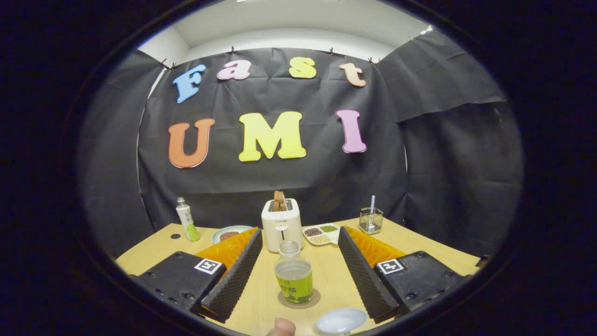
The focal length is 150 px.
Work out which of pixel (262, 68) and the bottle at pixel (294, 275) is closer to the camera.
bottle at pixel (294, 275)

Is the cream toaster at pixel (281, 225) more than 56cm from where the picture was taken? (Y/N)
N.

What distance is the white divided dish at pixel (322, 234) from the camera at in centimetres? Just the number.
53.2

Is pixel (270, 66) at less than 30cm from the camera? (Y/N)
N.

